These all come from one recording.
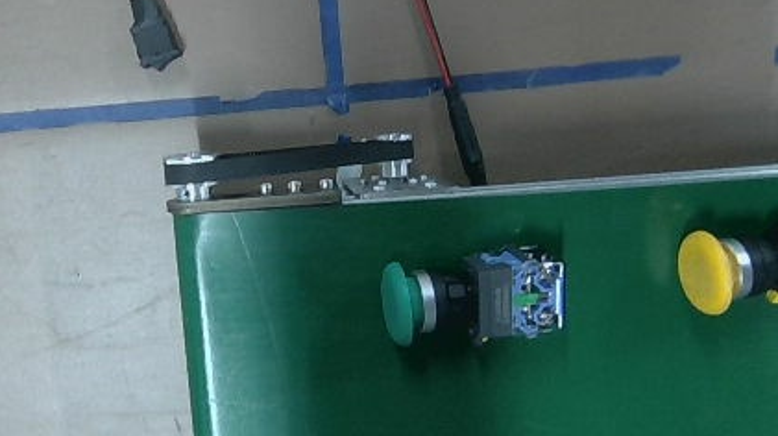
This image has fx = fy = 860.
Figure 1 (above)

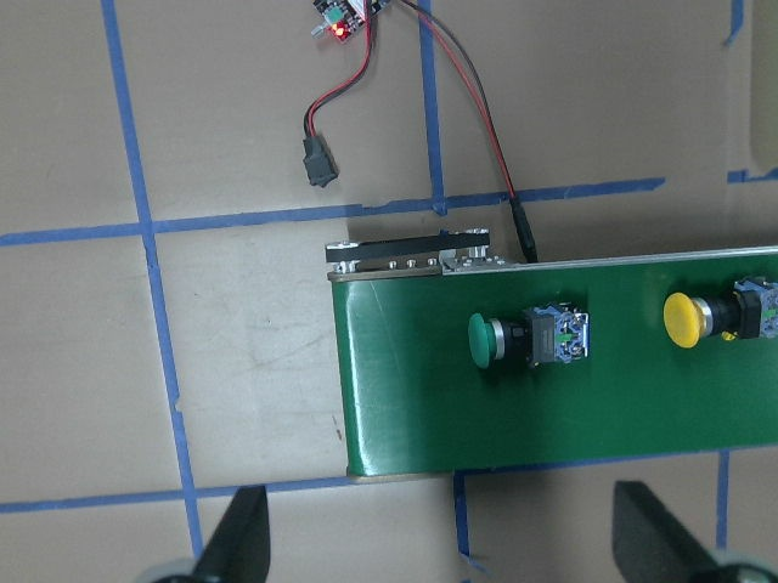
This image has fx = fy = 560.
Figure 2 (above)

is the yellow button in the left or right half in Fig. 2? right
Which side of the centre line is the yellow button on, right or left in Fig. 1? right
